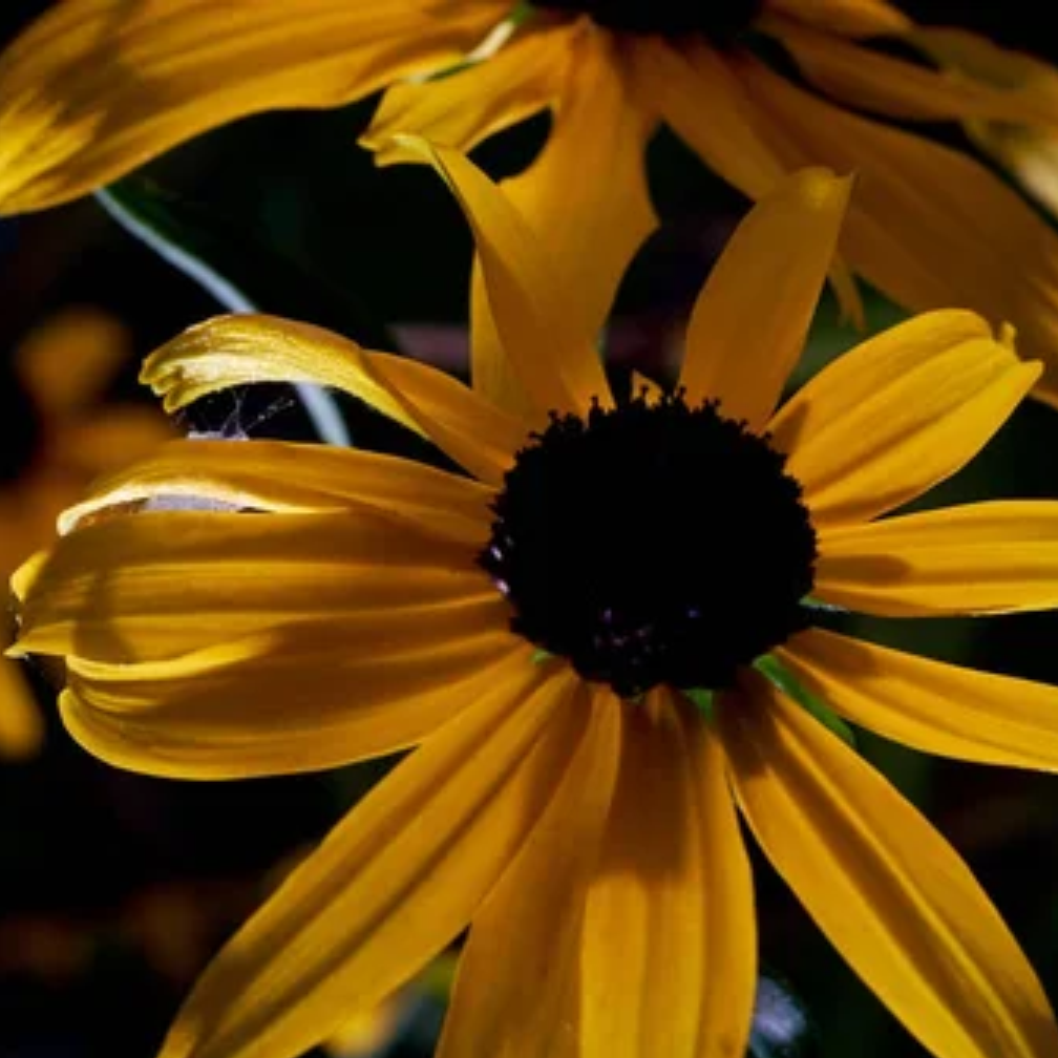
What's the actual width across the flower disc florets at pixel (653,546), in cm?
1.8 centimeters.
